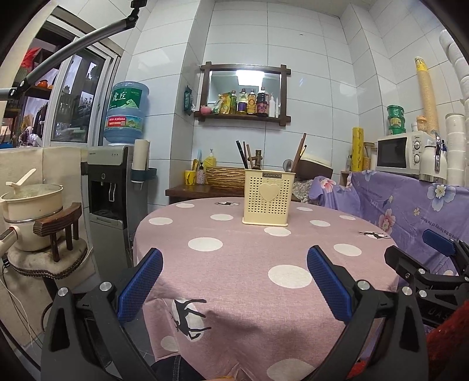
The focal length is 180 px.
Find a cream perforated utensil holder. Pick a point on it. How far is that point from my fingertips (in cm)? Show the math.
Where the fingertips would meet: pixel (234, 243), depth ~ 13.1 cm
Cream perforated utensil holder: pixel (267, 189), depth ~ 48.1 cm
Ahead = object depth - fingertip depth = 48.1 - 13.1 = 35.0 cm
Right of the fingertips ~ 8.9 cm
Down from the fingertips ~ -5.4 cm
Distance = sqrt(ahead**2 + right**2 + down**2) = sqrt(35.0**2 + 8.9**2 + (-5.4)**2) = 36.5 cm
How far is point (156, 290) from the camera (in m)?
0.224
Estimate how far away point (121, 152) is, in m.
0.771
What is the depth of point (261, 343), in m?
0.156
